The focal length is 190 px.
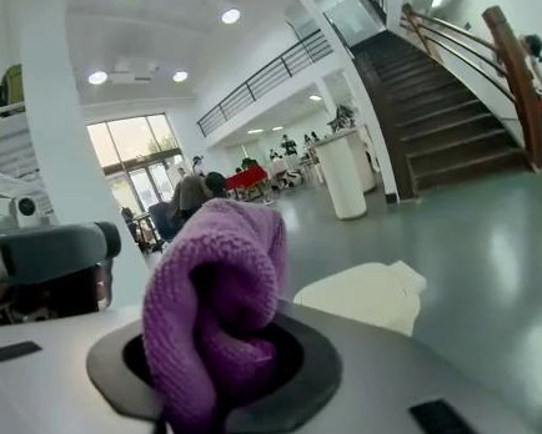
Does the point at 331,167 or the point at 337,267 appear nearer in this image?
the point at 337,267

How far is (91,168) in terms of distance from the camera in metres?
0.536

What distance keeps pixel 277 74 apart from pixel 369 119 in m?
5.001

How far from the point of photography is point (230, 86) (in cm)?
585.1

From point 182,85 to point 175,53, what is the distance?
1683mm

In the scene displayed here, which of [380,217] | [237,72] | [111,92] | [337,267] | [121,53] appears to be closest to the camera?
[337,267]

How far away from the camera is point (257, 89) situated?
17.903 ft

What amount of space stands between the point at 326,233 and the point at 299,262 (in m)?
0.421

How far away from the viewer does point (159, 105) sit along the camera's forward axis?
5.644 metres

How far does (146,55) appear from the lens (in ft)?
11.905

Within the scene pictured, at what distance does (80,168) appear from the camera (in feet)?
1.650

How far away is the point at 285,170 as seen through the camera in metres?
4.378

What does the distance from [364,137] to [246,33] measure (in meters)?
5.605

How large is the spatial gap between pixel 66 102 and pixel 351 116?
10.930 feet

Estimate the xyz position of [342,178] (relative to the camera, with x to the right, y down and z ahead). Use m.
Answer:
(0.637, -0.324, 1.652)

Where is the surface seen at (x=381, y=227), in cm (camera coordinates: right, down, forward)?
(85.0, 8.8, 142.1)

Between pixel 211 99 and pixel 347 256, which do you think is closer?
pixel 347 256

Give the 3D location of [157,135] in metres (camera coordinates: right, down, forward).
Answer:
(-4.239, -3.187, 5.948)

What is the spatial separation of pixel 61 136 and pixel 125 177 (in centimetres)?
619.6

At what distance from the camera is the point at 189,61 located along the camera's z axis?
484.5cm

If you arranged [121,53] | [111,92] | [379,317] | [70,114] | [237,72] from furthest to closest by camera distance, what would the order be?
[237,72] → [111,92] → [121,53] → [70,114] → [379,317]

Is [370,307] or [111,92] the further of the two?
[111,92]

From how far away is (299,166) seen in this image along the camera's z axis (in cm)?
465.6
